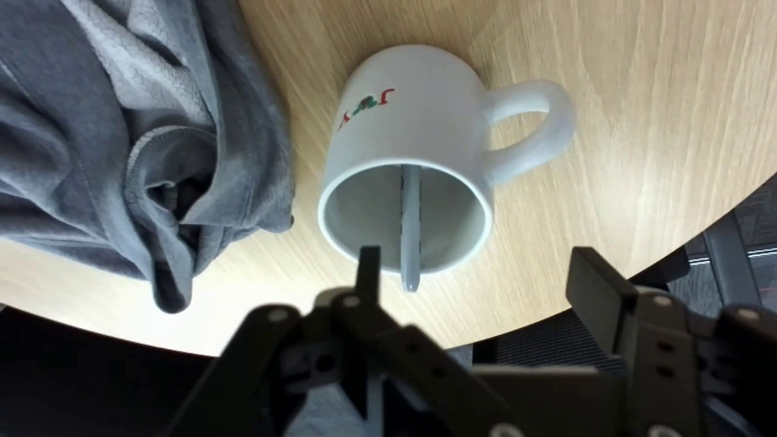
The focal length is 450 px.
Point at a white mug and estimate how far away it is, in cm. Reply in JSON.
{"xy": [416, 115], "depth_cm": 21.7}
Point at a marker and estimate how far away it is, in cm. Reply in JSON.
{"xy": [410, 225], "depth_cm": 24.7}
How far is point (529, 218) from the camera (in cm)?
36.0
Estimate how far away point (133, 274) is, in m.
0.363
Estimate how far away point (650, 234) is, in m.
0.361
